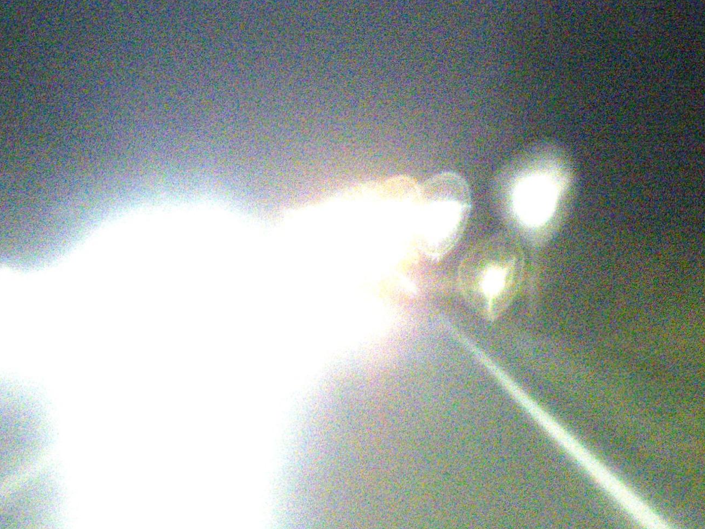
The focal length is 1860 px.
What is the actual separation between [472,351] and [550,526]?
2626cm

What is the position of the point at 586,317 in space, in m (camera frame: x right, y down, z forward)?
(4.53, 1.02, 35.97)

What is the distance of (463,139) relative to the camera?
36.1 m

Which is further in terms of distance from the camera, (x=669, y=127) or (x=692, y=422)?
(x=669, y=127)

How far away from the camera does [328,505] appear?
1057 cm

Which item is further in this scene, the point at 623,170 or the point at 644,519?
the point at 623,170

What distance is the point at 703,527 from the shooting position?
9882mm

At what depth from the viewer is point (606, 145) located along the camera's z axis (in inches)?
1410

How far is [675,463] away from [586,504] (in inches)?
90.4

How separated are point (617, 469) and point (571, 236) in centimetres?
2373

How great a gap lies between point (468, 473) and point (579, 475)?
0.72 metres

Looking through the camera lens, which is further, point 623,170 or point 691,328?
point 623,170

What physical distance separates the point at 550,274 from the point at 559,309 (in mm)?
710

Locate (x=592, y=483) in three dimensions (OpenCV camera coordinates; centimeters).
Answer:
(152, 138, 1182)

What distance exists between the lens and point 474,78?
36.1m

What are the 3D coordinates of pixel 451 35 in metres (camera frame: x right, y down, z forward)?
(1.91, -4.40, 36.00)

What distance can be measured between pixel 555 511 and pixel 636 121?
26.2 meters

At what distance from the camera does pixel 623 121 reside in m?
35.7

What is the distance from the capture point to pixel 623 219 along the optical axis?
3579 cm

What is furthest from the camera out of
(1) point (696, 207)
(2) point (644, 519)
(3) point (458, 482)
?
(1) point (696, 207)

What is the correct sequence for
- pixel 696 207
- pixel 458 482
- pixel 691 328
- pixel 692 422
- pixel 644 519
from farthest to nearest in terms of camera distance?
pixel 696 207, pixel 691 328, pixel 692 422, pixel 458 482, pixel 644 519

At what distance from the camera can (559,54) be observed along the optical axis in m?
35.8

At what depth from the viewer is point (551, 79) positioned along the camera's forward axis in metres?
35.9
